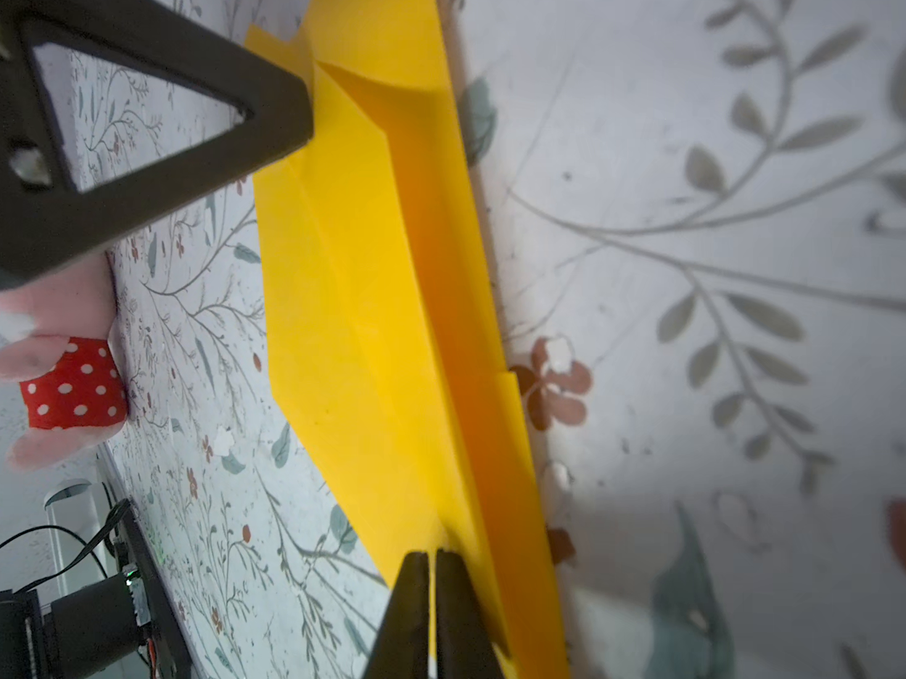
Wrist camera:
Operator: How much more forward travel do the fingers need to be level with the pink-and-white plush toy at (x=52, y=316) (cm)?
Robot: 23.1 cm
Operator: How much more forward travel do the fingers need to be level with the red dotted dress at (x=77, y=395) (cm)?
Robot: 21.6 cm
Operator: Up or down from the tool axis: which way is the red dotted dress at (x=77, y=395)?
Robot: down
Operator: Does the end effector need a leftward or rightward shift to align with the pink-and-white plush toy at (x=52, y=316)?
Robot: left
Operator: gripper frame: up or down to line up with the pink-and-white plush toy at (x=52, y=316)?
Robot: down
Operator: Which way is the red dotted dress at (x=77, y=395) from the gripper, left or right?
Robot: left
